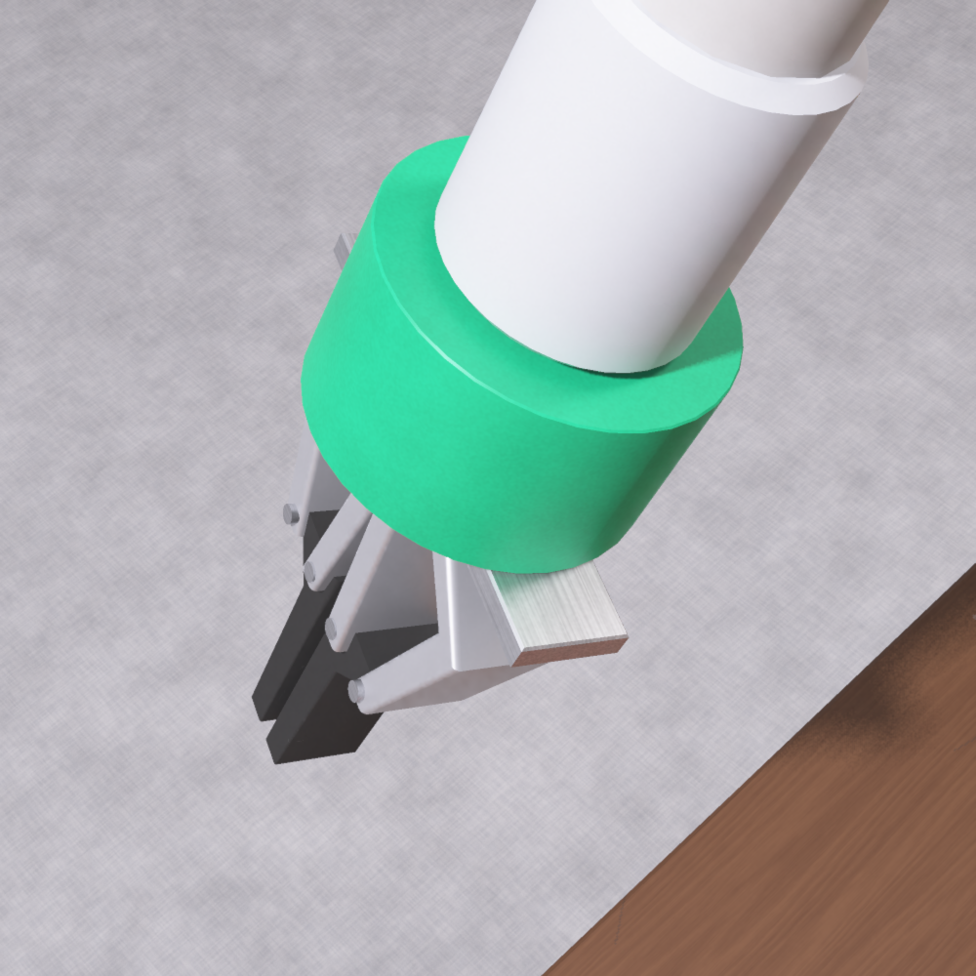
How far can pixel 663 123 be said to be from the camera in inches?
10.15

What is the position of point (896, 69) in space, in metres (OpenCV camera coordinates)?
(0.454, -0.465, 2.016)

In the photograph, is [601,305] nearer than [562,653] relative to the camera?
Yes

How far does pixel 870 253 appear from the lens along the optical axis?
186.0 centimetres

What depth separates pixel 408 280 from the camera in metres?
0.296

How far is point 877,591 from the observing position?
1.621 metres

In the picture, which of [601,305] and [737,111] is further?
[601,305]

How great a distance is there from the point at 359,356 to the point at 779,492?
1422mm

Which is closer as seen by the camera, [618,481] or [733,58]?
[733,58]

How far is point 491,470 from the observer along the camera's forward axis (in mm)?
299

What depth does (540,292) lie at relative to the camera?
0.933ft

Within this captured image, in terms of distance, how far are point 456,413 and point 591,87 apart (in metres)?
0.059

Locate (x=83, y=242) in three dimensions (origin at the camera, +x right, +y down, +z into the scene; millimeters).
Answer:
(-442, -268, 1985)

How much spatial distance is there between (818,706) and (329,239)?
75.1 cm

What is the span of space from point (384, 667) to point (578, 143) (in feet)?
0.416

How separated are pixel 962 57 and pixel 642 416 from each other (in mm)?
1852

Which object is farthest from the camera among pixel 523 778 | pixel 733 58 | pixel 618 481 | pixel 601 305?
pixel 523 778

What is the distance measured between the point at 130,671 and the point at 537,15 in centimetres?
144.0

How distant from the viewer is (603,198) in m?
0.269

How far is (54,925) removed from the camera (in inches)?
59.49

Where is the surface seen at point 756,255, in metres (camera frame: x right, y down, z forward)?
(0.278, -0.240, 1.874)

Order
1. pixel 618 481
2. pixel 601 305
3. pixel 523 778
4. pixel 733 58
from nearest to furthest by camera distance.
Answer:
pixel 733 58, pixel 601 305, pixel 618 481, pixel 523 778

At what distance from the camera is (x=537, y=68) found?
0.269 meters
